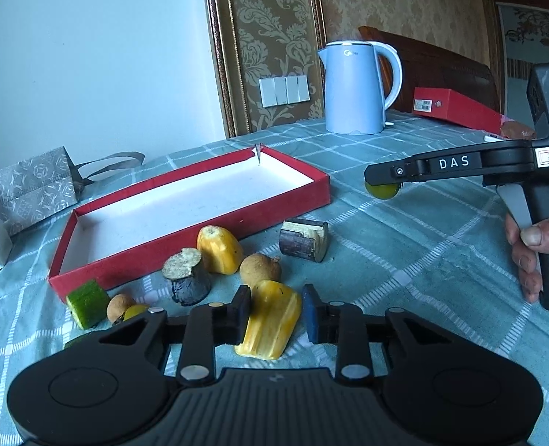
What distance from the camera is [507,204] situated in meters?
0.150

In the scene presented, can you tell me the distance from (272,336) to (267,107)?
0.780 meters

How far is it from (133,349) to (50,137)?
2.719ft

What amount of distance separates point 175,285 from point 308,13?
0.940 meters

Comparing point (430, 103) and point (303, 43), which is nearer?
point (430, 103)

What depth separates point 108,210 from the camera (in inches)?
14.04

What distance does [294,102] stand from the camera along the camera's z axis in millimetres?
829

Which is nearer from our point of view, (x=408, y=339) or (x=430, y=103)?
(x=408, y=339)

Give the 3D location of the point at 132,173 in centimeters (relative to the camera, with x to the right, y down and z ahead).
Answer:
(-31.5, -11.2, 54.5)

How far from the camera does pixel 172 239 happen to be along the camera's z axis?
0.233 meters

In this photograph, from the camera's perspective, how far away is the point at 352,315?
0.301 ft

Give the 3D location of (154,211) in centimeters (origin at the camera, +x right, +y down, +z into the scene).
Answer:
(-16.3, -1.6, 35.0)

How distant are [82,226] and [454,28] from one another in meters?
2.223

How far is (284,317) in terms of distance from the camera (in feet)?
0.466

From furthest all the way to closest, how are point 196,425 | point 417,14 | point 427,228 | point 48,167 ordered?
point 417,14, point 48,167, point 427,228, point 196,425

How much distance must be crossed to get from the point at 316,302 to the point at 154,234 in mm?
246

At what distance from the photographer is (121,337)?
7.7cm

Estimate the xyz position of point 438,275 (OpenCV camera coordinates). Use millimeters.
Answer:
(135, 43, 194)

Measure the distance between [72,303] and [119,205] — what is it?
0.228 metres

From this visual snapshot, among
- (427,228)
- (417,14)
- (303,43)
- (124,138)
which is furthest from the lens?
(417,14)

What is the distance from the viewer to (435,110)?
0.679 meters

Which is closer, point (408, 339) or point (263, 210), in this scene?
point (408, 339)

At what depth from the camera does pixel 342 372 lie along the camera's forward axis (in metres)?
0.059
